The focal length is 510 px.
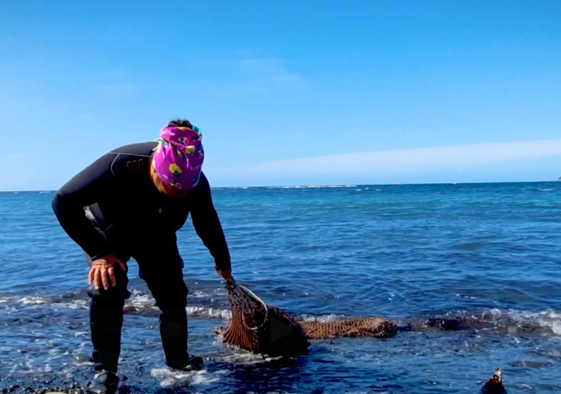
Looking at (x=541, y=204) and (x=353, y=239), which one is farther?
(x=541, y=204)

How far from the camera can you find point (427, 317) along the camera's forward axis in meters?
6.62

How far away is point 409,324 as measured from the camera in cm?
637

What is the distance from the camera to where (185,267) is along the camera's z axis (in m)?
11.0

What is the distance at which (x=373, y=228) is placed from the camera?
19.1 m

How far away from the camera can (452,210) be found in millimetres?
28453

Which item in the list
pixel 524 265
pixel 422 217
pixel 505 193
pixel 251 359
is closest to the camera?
pixel 251 359

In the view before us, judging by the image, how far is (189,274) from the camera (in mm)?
10133

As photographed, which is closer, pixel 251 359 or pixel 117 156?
pixel 117 156

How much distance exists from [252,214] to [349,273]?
19924 mm

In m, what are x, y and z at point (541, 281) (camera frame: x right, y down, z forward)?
(4.41, 1.43, 8.67)

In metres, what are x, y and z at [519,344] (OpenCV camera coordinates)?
(2.56, 1.58, 5.50)

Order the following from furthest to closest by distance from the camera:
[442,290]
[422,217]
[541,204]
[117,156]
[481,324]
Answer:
1. [541,204]
2. [422,217]
3. [442,290]
4. [481,324]
5. [117,156]

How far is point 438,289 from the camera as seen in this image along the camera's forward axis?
27.4 ft

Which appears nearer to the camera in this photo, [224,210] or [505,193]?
[224,210]

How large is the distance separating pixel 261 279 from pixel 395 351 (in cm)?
448

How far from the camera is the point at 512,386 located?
13.8 feet

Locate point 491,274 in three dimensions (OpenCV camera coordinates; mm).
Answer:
(3907, 1427, 9492)

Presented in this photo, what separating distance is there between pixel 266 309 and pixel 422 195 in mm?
51763

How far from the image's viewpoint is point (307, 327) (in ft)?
19.5

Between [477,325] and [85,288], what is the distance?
20.6 ft

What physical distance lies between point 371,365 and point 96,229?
9.19ft

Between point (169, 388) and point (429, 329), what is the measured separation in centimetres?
335
